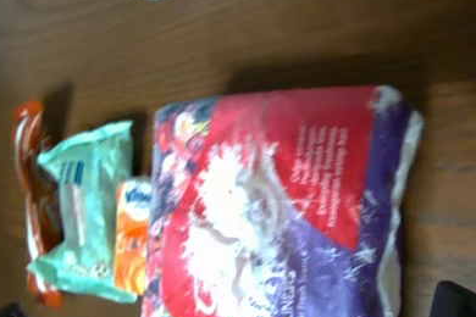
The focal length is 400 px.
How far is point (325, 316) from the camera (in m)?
0.153
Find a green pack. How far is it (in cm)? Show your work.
Position in the image: (89, 160)
Endpoints: (78, 134), (82, 293)
Size in the image = √((82 − 78)² + (293 − 134)²) = 159 px
True size ≈ 11.4 cm
Depth = focal length × true size ÷ size in the image = 400 × 11.4 ÷ 159 = 28.7 cm
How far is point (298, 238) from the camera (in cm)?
15.6
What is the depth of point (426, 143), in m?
0.183
